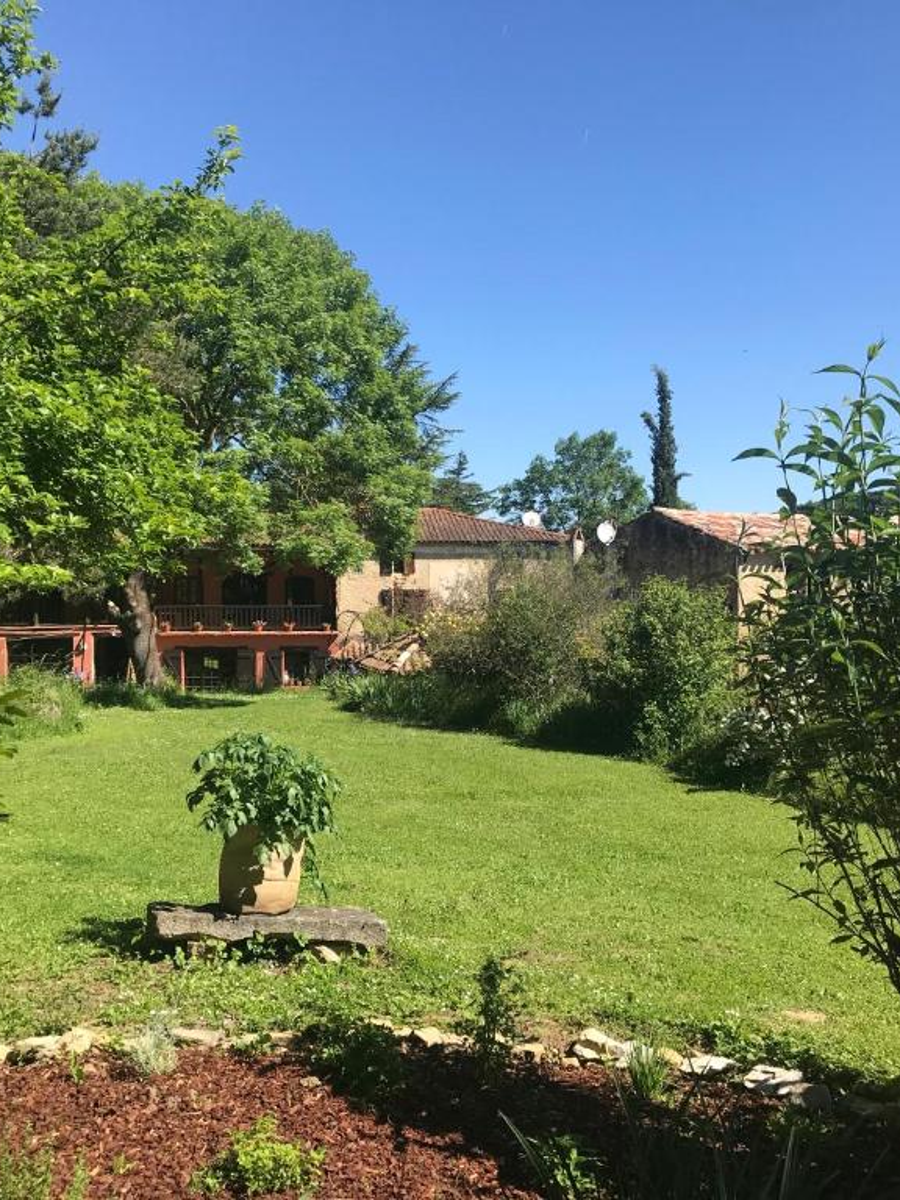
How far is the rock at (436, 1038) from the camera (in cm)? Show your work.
Opposite edges: (409, 1037), (464, 1038)
Real size ≈ 22.7 cm
Size in pixels = √((464 - 409)² + (1038 - 1037)²) = 55 px
Focal length ≈ 970 px
Depth = focal length × real size / size in pixels = 970 × 22.7 / 55 = 400.3 cm
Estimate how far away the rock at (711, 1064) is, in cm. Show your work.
Opposite edges: (678, 1066), (738, 1066)
Real size ≈ 23.8 cm
Size in pixels = 738 - 678 = 60 px
Depth = focal length × real size / size in pixels = 970 × 23.8 / 60 = 384.8 cm
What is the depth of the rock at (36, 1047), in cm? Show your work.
Opposite edges: (11, 1052), (61, 1047)
Real size ≈ 19.7 cm
Size in pixels = √((61 - 11)² + (1052 - 1047)²) = 50 px
Depth = focal length × real size / size in pixels = 970 × 19.7 / 50 = 382.2 cm
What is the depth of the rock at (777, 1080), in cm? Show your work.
Opposite edges: (743, 1075), (805, 1086)
Real size ≈ 23.9 cm
Size in pixels = √((805 - 743)² + (1086 - 1075)²) = 63 px
Depth = focal length × real size / size in pixels = 970 × 23.9 / 63 = 368.0 cm
